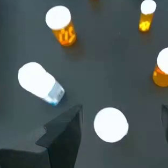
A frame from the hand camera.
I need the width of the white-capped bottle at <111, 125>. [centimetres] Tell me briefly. Measured across, the white-capped bottle at <111, 125> comes to 4.5 centimetres.
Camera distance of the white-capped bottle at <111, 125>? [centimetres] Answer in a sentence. The scene depth at the white-capped bottle at <111, 125> is 23.8 centimetres.
